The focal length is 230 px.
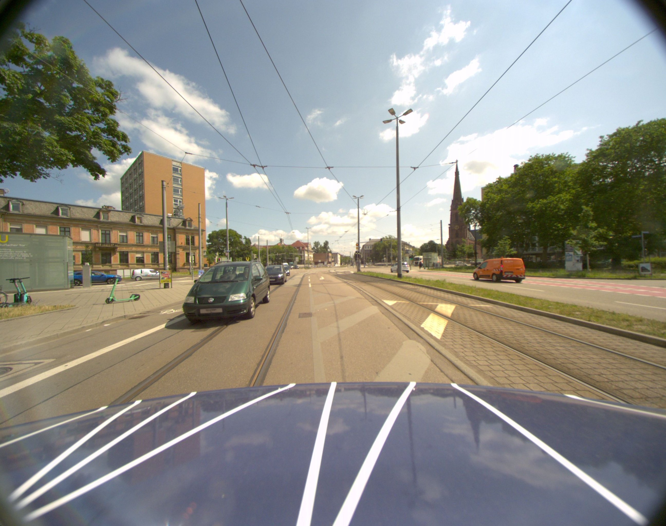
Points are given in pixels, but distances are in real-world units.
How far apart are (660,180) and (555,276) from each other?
20236 millimetres

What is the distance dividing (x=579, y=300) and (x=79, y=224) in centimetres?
6771

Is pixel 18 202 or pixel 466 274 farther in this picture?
pixel 18 202

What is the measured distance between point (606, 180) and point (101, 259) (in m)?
87.8

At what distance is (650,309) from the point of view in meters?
8.13

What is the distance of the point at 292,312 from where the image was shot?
8.16 m

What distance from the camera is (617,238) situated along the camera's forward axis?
31634 mm

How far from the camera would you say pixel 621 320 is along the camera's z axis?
5.86m

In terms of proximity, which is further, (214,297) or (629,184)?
(629,184)

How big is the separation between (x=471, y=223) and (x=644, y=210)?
78.9ft

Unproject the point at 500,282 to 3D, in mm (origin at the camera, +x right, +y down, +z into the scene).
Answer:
(11873, 1233, 16691)

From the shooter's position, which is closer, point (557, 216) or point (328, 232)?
point (328, 232)

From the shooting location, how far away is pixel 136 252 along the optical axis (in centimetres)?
4997

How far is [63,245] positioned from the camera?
1759 cm

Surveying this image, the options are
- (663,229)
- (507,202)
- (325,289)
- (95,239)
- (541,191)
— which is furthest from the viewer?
(95,239)

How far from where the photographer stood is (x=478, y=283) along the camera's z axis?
17090mm

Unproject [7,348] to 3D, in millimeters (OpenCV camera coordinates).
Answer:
(-6970, 1763, 4990)

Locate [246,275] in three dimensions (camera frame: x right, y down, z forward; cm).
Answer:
(-301, 33, 796)

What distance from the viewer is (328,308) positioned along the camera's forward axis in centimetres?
888

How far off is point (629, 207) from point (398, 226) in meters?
32.3

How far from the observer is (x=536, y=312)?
6.96 m

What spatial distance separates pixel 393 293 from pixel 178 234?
59346 mm

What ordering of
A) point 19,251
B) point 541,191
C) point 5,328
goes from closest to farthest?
1. point 5,328
2. point 19,251
3. point 541,191
